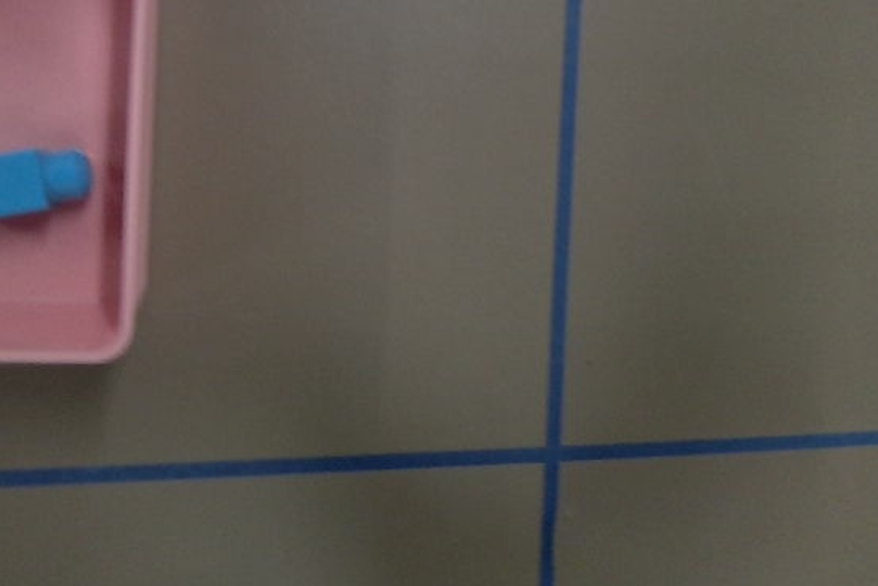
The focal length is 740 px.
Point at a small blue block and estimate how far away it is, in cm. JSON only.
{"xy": [15, 184], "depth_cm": 36.6}
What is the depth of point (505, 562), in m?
0.450
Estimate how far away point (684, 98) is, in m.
0.460
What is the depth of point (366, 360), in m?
0.431
